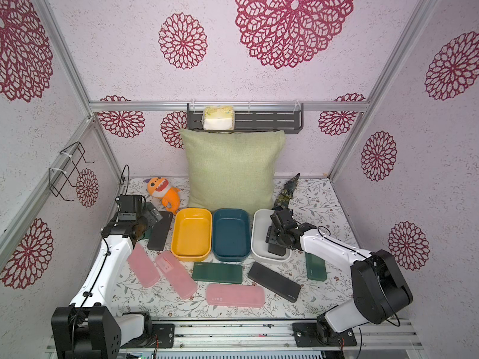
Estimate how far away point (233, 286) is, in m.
0.87
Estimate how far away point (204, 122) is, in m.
0.92
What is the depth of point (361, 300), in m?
0.47
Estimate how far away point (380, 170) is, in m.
0.93
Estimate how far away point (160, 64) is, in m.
0.84
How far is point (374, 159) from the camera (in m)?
0.96
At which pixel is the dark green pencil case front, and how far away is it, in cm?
(227, 272), 89.5 cm
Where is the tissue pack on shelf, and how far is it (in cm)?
(215, 118), 92.2 cm
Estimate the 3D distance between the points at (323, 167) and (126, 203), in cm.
106.8
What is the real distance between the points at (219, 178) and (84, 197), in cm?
58.3
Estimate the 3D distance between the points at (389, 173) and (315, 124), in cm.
37.1
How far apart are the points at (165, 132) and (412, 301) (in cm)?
103.6
